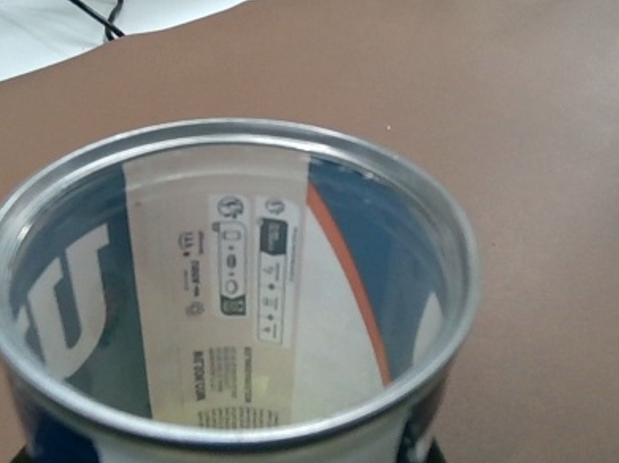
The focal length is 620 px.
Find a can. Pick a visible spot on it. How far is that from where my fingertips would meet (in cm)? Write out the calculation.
Where the fingertips would meet: pixel (240, 453), depth ≈ 16.4 cm
Can: pixel (227, 305), depth ≈ 17.7 cm
Ahead = object depth - fingertip depth = 17.7 - 16.4 = 1.3 cm
Right of the fingertips ≈ -0.5 cm
Down from the fingertips ≈ -3.8 cm
Total distance = sqrt(ahead^2 + right^2 + down^2) = sqrt(1.3^2 + (-0.5)^2 + (-3.8)^2) = 4.0 cm
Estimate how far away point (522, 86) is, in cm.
64.9
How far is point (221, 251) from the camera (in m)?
0.170
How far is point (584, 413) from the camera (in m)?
0.334
